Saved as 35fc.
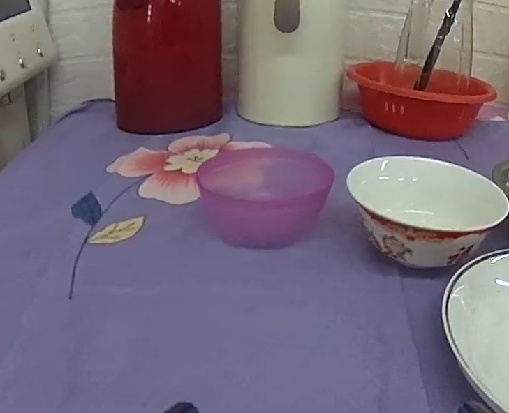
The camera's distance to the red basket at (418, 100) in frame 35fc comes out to 55.1 centimetres.
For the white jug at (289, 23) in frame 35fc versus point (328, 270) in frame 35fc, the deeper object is the white jug at (289, 23) in frame 35fc.
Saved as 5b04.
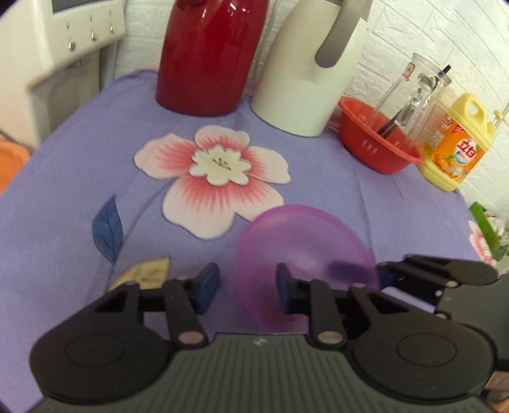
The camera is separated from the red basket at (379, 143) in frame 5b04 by 31.3 centimetres.
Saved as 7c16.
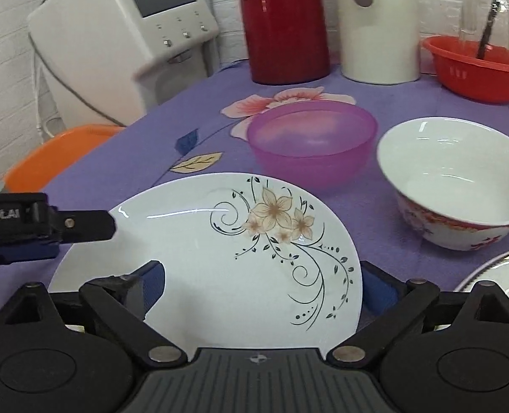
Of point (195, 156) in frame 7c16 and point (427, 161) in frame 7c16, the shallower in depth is point (427, 161) in frame 7c16.
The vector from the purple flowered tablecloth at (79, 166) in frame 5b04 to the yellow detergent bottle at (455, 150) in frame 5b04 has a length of 63.5 centimetres.
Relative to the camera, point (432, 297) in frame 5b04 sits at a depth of 12.4 centimetres.
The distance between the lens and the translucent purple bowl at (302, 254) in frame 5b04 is 16.4 centimetres.
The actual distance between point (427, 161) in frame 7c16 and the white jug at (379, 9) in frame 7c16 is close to 26.4 centimetres.
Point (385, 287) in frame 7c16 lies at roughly 10.1 centimetres from the camera.
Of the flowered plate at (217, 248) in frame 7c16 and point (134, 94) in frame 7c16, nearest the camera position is the flowered plate at (217, 248) in frame 7c16.
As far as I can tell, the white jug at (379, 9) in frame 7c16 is 33.0 centimetres from the camera.
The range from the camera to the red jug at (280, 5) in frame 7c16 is 39.3 centimetres.
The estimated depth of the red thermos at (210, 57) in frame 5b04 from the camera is 24.5 centimetres.
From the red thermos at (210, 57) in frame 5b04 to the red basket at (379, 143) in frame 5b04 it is 26.3 centimetres.
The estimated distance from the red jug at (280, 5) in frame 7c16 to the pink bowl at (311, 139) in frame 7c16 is 26.1 centimetres.
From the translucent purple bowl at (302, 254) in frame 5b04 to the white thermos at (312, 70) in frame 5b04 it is 23.4 centimetres.
